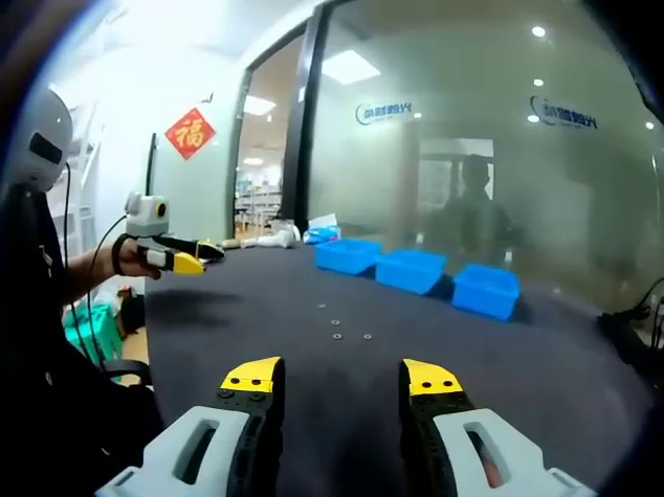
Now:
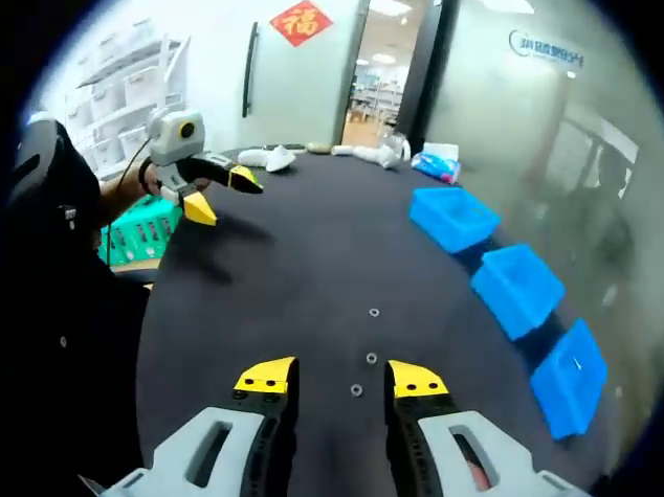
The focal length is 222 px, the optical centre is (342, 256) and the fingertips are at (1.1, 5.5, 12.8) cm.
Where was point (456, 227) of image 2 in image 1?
[351, 254]
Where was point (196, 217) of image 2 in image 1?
[186, 268]
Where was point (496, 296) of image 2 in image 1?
[397, 276]
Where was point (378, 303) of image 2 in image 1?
[332, 316]
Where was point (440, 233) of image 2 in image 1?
[342, 265]
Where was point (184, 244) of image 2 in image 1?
[162, 313]
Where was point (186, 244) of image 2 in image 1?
[164, 312]
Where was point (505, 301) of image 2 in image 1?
[403, 275]
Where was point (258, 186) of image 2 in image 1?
[220, 252]
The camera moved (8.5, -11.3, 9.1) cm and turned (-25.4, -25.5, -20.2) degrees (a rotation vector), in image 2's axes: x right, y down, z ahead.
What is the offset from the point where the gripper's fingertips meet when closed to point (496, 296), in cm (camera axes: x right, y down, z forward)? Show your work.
In image 1: (397, 276)
Lens distortion: too large to triangulate
Depth ~ 23.3 cm
Right of the camera ~ 19.9 cm
Down from the camera ~ 5.2 cm
From the fingertips = (right, down, depth) - fingertips = (19.9, 5.2, 23.3) - (1.1, 5.5, 12.8) = (18.8, -0.3, 10.5) cm
Between the fingers? no
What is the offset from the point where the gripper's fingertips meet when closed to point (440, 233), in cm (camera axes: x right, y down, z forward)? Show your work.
In image 1: (342, 265)
Lens distortion: small
With the camera's turn undone = (342, 265) rotated by (25.4, 25.5, 20.2) degrees = (468, 177)
Parallax in y = 177 - 233 = -56 px
Pixels from centre = 177 - 256 = -79 px
Depth = (focal length * move down - pixels from centre * move ahead) / parallax = (222 * (-11.3) - (-79) * 9.1) / (-56) = (-2508.6 - (-718.9)) / (-56) = -1789.7 / (-56) = 32.0 cm
Right of the camera ~ 15.1 cm
Down from the camera ~ -3.5 cm
From the fingertips = (right, down, depth) - fingertips = (15.1, -3.5, 32.0) - (1.1, 5.5, 12.8) = (14.0, -9.0, 19.2) cm
Between the fingers? no
